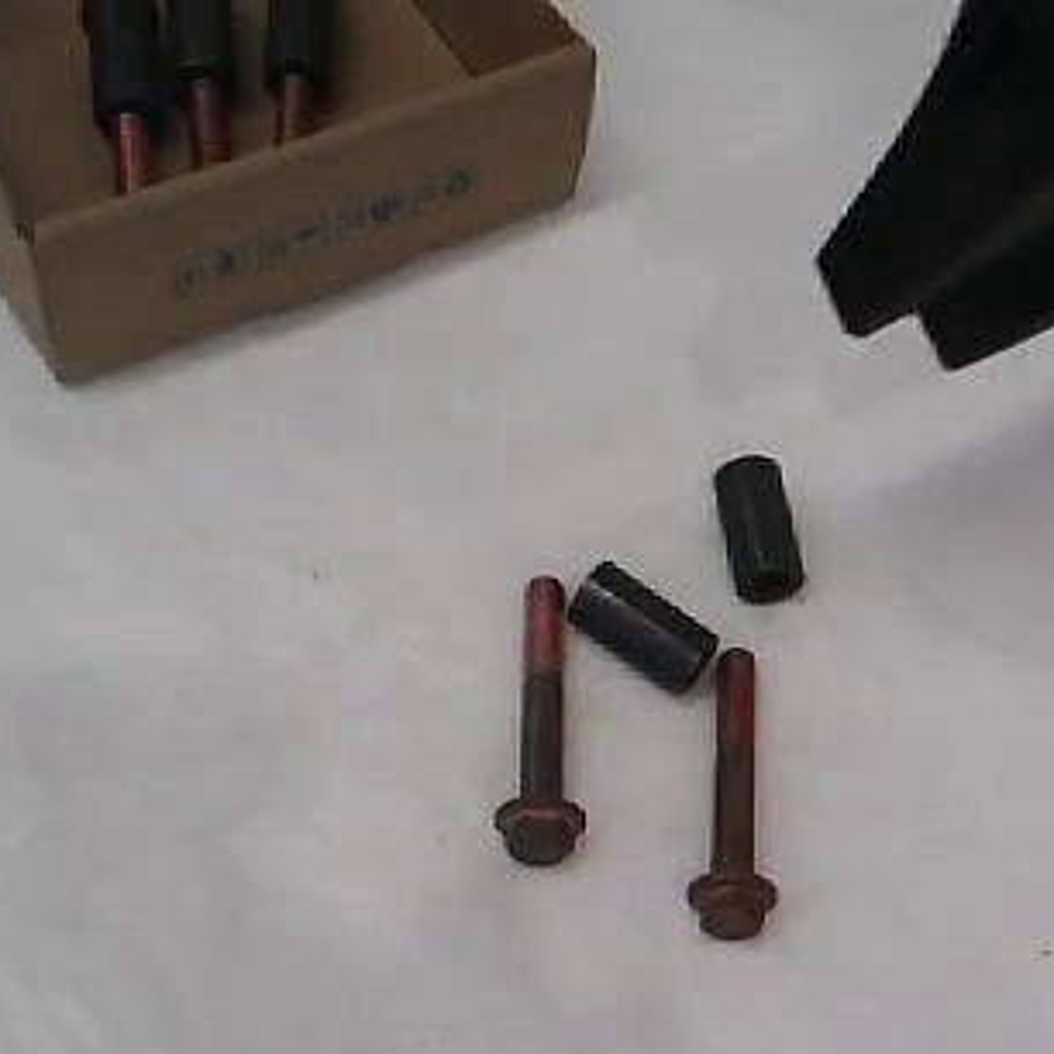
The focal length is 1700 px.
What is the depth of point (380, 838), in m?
0.367
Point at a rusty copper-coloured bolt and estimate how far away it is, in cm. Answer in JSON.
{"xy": [728, 897], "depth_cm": 36.1}
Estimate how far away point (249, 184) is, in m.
0.380
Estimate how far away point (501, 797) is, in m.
0.377
